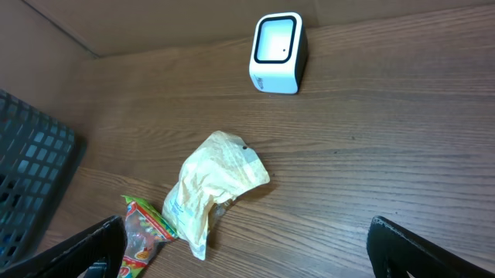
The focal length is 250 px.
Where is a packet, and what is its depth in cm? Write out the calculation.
Location: (222, 170)
Endpoints: (177, 231), (247, 146)
Size in pixels = sqrt((247 - 177)^2 + (231 - 146)^2) = 110 px
Actual size: about 18.3 cm
Distance = focal length * actual size / size in pixels = 250 * 18.3 / 110 = 41.6 cm
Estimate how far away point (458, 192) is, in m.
0.311
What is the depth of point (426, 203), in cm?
32.0
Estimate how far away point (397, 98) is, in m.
0.390
